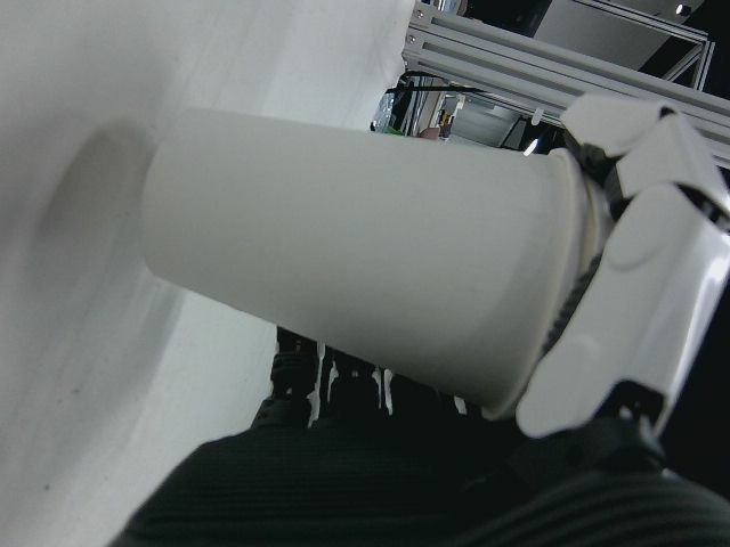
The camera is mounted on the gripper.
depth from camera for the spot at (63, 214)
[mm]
Roughly 138 mm from the viewpoint.
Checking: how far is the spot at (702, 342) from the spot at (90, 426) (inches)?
Close to 7.6 in.
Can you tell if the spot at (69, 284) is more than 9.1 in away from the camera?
nope
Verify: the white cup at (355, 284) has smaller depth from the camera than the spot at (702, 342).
nope
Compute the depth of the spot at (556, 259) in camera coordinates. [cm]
Around 9.9 cm.
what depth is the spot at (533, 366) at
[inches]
The depth is 4.0 in.
